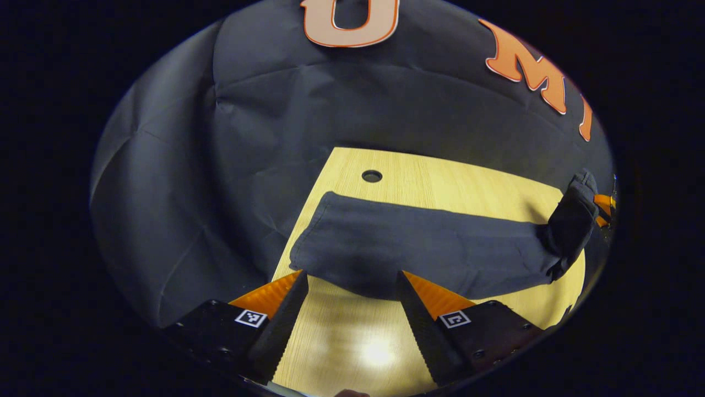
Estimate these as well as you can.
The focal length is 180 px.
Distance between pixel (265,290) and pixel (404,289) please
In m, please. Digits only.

0.104

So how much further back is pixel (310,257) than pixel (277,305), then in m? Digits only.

0.126

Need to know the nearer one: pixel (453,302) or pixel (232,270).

pixel (453,302)

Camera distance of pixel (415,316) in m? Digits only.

0.085

